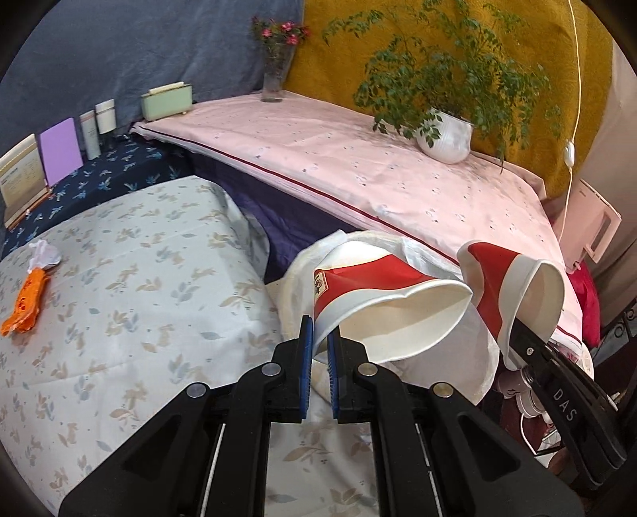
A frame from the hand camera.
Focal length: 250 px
The photo places the surface at column 366, row 184 at a depth of 37.4 centimetres.
In this image, the depth of the surface at column 202, row 107 is roughly 73.9 centimetres.
The estimated depth of the surface at column 229, row 143 from the camera is 43.7 centimetres.
Looking at the surface at column 244, row 92 and the surface at column 229, row 364, the one further back is the surface at column 244, row 92.
The camera sees the surface at column 164, row 319 at a depth of 20.4 centimetres.
The photo places the surface at column 283, row 228 at a depth of 68.7 centimetres.
